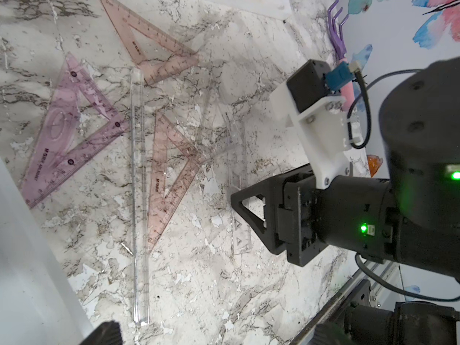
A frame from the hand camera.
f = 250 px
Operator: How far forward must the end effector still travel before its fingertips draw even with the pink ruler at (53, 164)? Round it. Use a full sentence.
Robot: Moving straight along its axis, the tool tip reaches the level of the pink ruler at (53, 164) after 5 inches.
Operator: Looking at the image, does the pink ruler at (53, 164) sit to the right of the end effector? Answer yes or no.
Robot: no
